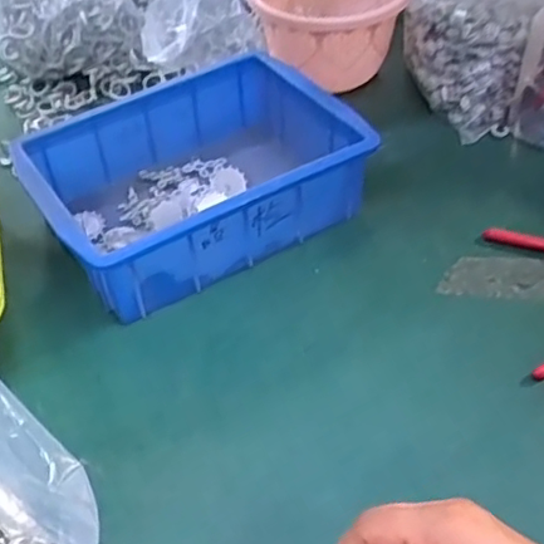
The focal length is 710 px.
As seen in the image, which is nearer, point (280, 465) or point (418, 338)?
point (280, 465)

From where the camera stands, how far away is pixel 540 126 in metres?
0.651

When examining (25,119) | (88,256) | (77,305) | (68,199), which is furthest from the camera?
(25,119)

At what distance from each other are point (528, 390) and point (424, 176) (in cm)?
23.3

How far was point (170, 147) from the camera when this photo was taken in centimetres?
64.4

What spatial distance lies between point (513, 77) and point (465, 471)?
0.358 m

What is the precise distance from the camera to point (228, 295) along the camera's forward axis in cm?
53.6

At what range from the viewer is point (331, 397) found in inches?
18.18

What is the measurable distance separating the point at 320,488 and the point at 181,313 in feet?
0.554

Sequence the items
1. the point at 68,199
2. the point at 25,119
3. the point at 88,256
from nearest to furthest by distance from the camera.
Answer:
1. the point at 88,256
2. the point at 68,199
3. the point at 25,119

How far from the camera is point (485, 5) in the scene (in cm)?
63.5

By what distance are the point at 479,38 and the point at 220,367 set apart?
35.9 cm

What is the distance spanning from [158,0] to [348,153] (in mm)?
313

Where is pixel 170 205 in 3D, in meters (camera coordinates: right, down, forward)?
(-0.084, -0.053, 0.595)

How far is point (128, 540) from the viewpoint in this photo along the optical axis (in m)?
0.400

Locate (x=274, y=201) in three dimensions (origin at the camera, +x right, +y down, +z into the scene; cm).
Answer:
(0.1, -5.0, 53.1)

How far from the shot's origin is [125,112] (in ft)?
1.979

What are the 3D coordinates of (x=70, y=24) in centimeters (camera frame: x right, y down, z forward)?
(-19.5, -23.5, 71.7)

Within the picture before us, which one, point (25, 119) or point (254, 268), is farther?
point (25, 119)

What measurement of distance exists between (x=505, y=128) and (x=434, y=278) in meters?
0.182

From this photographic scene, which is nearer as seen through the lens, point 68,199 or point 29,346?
point 29,346

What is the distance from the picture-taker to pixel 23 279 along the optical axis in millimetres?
551

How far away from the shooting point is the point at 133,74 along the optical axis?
0.743 metres
